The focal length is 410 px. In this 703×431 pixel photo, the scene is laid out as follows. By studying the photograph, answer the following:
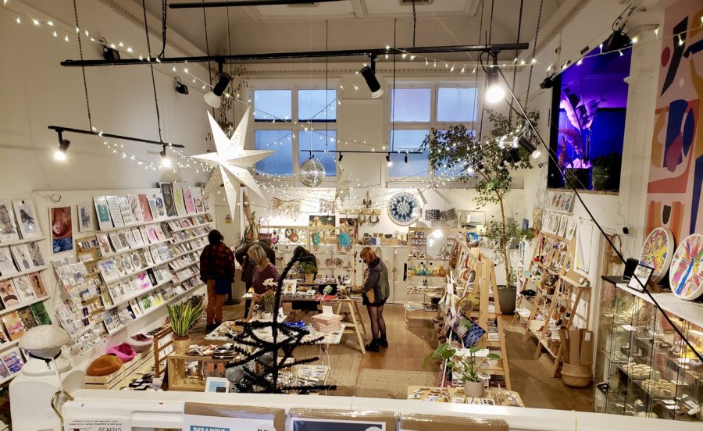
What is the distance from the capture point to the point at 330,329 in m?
4.59

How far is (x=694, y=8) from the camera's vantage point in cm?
316

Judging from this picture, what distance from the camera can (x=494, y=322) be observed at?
193 inches

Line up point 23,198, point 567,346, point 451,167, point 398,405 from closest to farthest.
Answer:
point 398,405, point 23,198, point 567,346, point 451,167

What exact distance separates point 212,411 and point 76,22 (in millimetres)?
5264

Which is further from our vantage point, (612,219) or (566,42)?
(566,42)

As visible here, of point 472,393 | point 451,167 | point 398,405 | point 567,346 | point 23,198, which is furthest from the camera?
point 451,167

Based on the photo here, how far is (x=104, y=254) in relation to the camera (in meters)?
5.01

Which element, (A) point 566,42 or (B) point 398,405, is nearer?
(B) point 398,405

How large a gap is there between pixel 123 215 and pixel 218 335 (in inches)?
88.7

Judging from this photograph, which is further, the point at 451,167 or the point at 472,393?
the point at 451,167

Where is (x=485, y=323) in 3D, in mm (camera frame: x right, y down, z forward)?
(1444, 1167, 4422)

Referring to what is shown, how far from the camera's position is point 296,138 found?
28.8ft

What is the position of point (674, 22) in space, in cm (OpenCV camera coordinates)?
(270, -161, 343)

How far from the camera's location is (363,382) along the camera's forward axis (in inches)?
189

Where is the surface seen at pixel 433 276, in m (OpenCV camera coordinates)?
(1.47, 1.09, 7.30)

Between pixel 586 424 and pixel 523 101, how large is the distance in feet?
23.3

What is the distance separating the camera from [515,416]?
1.21m

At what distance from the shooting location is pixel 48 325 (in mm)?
1191

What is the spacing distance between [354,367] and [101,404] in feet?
14.0

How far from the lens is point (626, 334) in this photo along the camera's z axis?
358 centimetres

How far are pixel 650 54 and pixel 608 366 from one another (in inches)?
115

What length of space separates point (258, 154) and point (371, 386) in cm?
295
